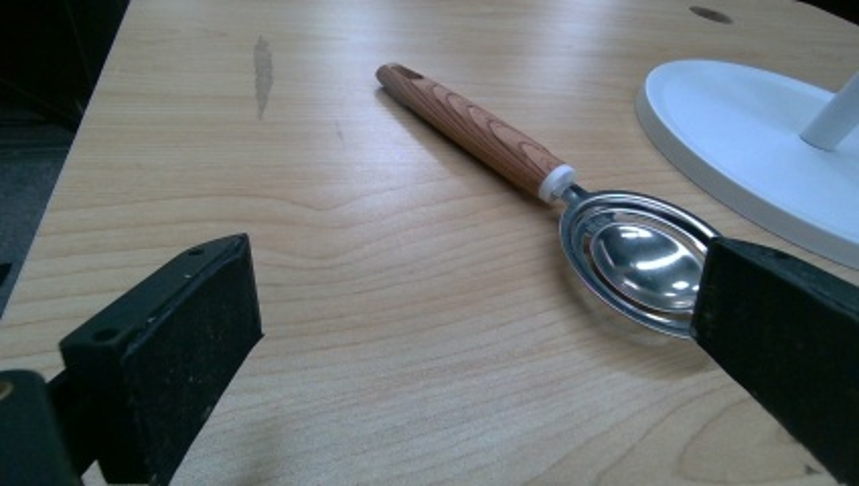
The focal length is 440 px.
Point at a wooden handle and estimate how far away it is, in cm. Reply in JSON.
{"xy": [505, 148], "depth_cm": 18.7}
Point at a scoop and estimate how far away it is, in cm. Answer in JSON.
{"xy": [633, 239], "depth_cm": 16.2}
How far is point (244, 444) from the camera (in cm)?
10.7
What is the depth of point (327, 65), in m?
0.25
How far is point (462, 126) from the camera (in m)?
0.20
